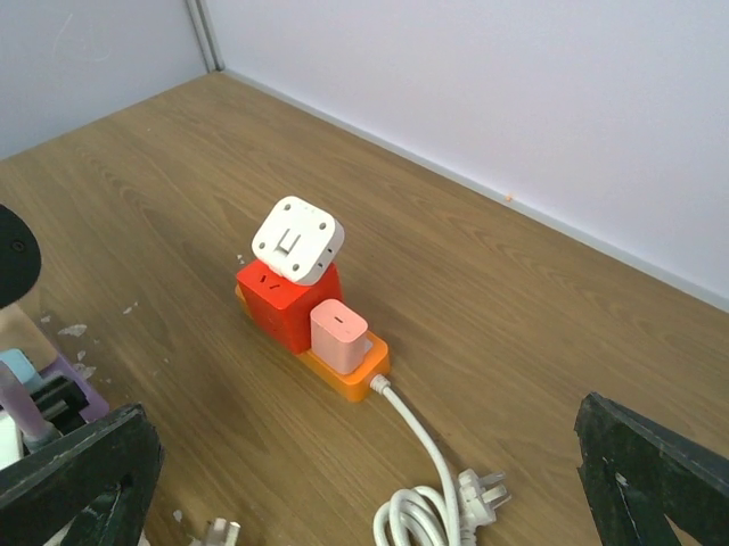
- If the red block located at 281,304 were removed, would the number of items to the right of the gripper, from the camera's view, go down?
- no
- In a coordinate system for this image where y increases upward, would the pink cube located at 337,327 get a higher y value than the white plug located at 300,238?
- no
